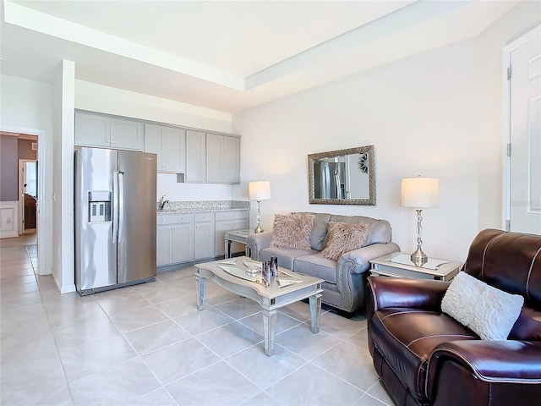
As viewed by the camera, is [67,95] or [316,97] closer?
[67,95]

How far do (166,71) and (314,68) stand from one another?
6.23 feet

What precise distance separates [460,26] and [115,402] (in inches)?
158

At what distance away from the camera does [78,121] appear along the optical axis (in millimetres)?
4031

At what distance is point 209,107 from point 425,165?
393 centimetres

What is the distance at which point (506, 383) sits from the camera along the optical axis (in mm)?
1176

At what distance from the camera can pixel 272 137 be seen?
5.22 metres

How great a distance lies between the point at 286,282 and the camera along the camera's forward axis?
8.68 feet

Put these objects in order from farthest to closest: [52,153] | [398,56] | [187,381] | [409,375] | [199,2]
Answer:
[52,153] → [398,56] → [199,2] → [187,381] → [409,375]

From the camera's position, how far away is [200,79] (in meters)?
4.18

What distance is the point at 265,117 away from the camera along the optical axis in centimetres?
534

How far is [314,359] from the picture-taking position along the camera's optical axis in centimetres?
228

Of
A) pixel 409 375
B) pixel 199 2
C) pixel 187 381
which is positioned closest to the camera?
pixel 409 375

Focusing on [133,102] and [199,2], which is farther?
[133,102]

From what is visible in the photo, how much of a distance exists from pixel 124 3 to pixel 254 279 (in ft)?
9.27

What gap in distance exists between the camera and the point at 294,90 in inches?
181

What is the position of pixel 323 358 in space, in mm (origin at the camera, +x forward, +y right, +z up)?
(2291, 401, -1177)

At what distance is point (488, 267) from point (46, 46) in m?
4.55

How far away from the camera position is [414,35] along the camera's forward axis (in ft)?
9.65

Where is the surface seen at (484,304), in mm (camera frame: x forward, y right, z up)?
(1669, 1185, -559)

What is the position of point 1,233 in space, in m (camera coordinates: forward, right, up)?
(7.59, -6.77, -0.75)

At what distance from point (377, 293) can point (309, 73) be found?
2977 millimetres
